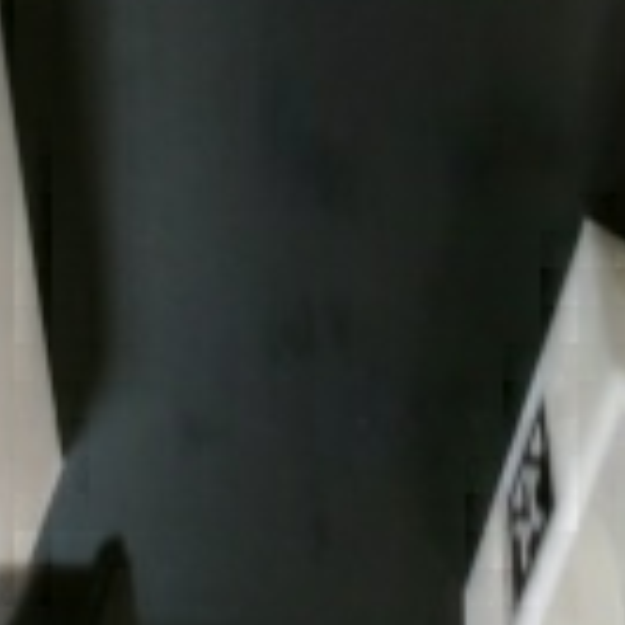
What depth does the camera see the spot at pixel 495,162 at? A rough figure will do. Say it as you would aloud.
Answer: One hundred fifty-four millimetres.
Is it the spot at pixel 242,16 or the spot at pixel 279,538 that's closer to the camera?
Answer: The spot at pixel 242,16.
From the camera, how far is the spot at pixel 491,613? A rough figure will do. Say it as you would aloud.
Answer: One hundred seventy-six millimetres.
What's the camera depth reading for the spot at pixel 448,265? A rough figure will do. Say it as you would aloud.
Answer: One hundred sixty-four millimetres.
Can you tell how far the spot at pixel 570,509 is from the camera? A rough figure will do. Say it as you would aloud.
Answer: One hundred forty-four millimetres.
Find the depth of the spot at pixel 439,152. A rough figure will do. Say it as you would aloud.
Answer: One hundred fifty-five millimetres.
